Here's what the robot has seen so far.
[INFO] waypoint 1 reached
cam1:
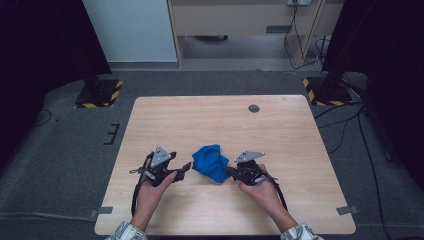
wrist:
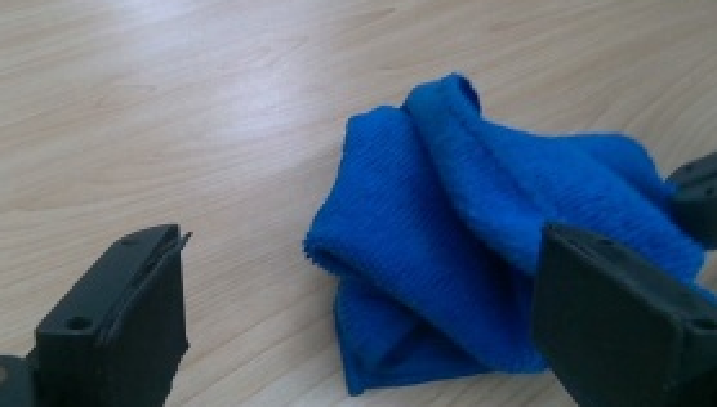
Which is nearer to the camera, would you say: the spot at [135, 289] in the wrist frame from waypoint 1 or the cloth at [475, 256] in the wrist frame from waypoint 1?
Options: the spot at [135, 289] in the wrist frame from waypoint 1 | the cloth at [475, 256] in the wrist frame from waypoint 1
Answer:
the spot at [135, 289] in the wrist frame from waypoint 1
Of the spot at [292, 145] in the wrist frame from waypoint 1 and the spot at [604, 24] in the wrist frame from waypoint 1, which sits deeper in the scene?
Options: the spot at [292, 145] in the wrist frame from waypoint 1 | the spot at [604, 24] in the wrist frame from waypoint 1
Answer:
the spot at [604, 24] in the wrist frame from waypoint 1
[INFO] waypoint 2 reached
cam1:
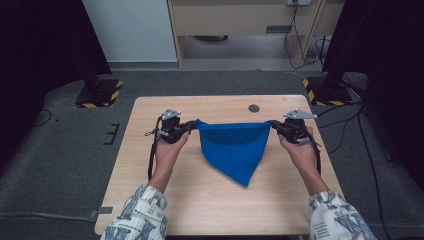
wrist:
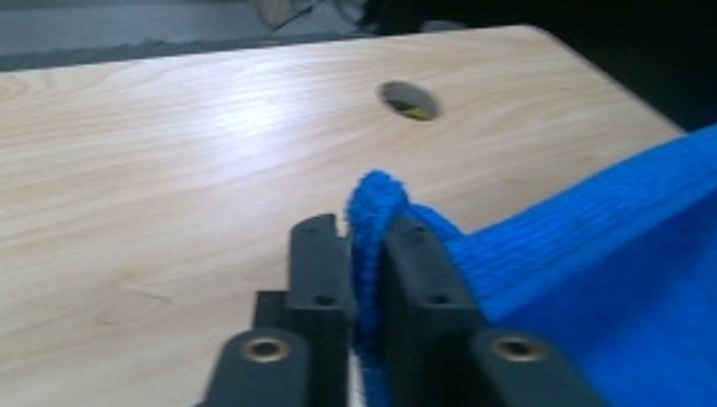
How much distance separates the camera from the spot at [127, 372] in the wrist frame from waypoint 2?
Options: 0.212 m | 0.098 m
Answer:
0.212 m
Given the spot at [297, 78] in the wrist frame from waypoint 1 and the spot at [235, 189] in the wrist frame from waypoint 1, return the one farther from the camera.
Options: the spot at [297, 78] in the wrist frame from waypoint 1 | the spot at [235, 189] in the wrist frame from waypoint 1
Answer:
the spot at [297, 78] in the wrist frame from waypoint 1
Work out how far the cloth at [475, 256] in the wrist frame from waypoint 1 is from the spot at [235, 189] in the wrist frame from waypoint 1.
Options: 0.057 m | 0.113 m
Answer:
0.113 m
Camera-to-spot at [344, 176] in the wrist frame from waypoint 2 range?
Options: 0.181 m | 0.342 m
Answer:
0.342 m
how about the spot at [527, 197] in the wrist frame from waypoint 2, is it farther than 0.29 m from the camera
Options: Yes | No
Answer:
Yes
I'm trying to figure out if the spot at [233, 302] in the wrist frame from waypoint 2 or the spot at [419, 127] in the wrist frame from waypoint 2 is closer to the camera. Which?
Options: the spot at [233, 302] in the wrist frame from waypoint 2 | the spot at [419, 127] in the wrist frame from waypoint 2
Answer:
the spot at [233, 302] in the wrist frame from waypoint 2
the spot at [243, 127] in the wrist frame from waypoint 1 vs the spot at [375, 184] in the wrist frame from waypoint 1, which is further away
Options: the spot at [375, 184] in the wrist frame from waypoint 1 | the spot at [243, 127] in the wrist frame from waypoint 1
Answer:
the spot at [243, 127] in the wrist frame from waypoint 1
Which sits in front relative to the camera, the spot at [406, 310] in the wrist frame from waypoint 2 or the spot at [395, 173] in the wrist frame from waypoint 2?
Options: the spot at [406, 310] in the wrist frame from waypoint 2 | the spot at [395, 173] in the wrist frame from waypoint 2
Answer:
the spot at [406, 310] in the wrist frame from waypoint 2
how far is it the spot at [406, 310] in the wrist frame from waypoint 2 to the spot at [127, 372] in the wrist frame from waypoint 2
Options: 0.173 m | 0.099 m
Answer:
0.173 m
